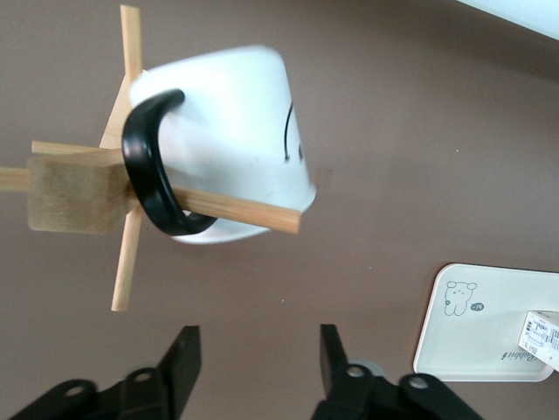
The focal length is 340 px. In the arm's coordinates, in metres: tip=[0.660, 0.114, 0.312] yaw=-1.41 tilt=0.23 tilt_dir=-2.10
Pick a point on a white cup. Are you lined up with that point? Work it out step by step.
White cup: pixel (230, 142)
Spot straight below the gripper: (233, 207)
Gap right in the picture ~ -0.009 m
Gap up in the picture ~ 0.095 m
Picture right, in the arm's axes = (cos(yaw), sin(yaw)) = (cos(-1.41), sin(-1.41)) = (0.160, -0.987)
Picture up, in the arm's axes = (-sin(yaw), cos(yaw)) = (0.987, 0.160)
Move = gap right * picture right + gap up * picture up = -0.009 * (0.160, -0.987) + 0.095 * (0.987, 0.160) = (0.092, 0.024) m
Goal = tip + move = (0.660, 0.114) + (0.092, 0.024) = (0.752, 0.138) m
Distance to move = sqrt(0.092**2 + 0.024**2) = 0.095 m
Lined up (within 0.02 m)? 0.095 >= 0.02, so no
